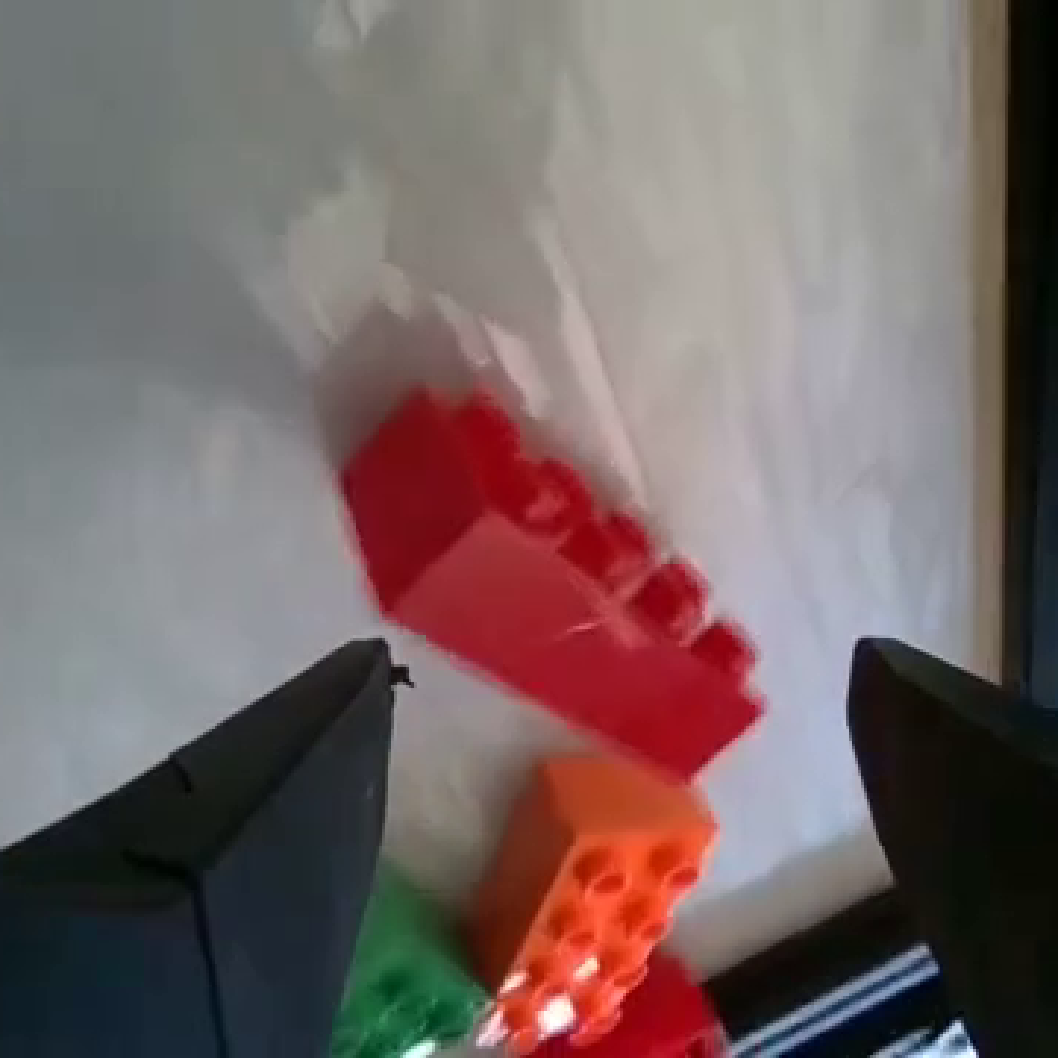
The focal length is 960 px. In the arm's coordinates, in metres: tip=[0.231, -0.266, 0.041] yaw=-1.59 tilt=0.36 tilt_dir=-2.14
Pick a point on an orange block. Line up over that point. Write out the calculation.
Orange block: pixel (595, 865)
Where the gripper would land: (564, 620)
Gap right in the image ~ 0.014 m
Gap up in the image ~ -0.073 m
Image right, in the arm's axes = (cos(yaw), sin(yaw)) = (cos(-1.59), sin(-1.59)) = (-0.019, -1.000)
Image up, in the arm's axes = (-sin(yaw), cos(yaw)) = (1.000, -0.019)
Move = gap right * image right + gap up * image up = 0.014 * (-0.019, -1.000) + (-0.073) * (1.000, -0.019) = (-0.073, -0.013) m
Goal = tip + move = (0.231, -0.266) + (-0.073, -0.013) = (0.158, -0.279) m
Distance to move = sqrt((-0.073)**2 + (-0.013)**2) = 0.074 m
Lined up already (within 0.02 m)? 0.074 >= 0.02, so no
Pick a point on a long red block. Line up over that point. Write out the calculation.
Long red block: pixel (533, 601)
Where the gripper would land: (564, 620)
Gap right in the image ~ -0.004 m
Gap up in the image ~ 0.004 m
Image right, in the arm's axes = (cos(yaw), sin(yaw)) = (cos(-1.59), sin(-1.59)) = (-0.019, -1.000)
Image up, in the arm's axes = (-sin(yaw), cos(yaw)) = (1.000, -0.019)
Move = gap right * image right + gap up * image up = -0.004 * (-0.019, -1.000) + 0.004 * (1.000, -0.019) = (0.004, 0.004) m
Goal = tip + move = (0.231, -0.266) + (0.004, 0.004) = (0.235, -0.262) m
Distance to move = sqrt(0.004**2 + 0.004**2) = 0.006 m
Lined up already (within 0.02 m)? 0.006 < 0.02, so yes
